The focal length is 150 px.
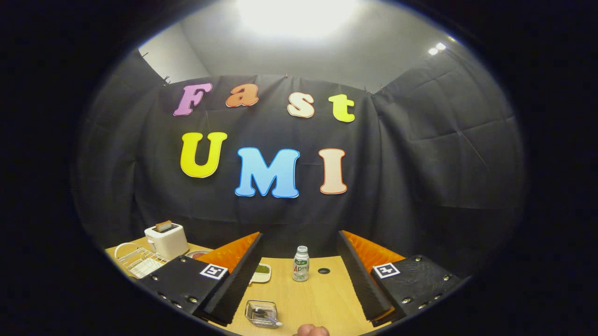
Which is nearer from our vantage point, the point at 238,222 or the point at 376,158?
the point at 238,222

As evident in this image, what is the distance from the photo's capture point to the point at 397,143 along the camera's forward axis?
2.574ft

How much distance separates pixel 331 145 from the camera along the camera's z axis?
0.892m

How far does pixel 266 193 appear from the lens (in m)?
0.804

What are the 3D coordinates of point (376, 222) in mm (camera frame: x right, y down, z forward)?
(460, 345, 833)

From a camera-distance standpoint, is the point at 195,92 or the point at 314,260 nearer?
the point at 314,260

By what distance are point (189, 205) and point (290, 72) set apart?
1.272m

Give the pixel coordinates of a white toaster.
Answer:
(167, 239)

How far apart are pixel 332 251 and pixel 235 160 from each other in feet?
2.796

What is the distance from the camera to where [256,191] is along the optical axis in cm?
79.5

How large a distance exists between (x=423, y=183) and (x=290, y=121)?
2.772 ft

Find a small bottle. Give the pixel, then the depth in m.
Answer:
(301, 264), 0.449 m

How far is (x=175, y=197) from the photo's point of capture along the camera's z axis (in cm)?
68.8

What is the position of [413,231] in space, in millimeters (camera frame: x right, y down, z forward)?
(585, 349, 596)

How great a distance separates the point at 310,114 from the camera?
0.893 m

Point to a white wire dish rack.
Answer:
[139,261]

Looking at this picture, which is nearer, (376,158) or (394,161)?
(394,161)

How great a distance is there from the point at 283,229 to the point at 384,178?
0.689 m

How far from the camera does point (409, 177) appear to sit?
0.698 metres

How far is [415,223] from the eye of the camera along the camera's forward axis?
60.4 cm

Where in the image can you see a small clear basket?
[261, 311]
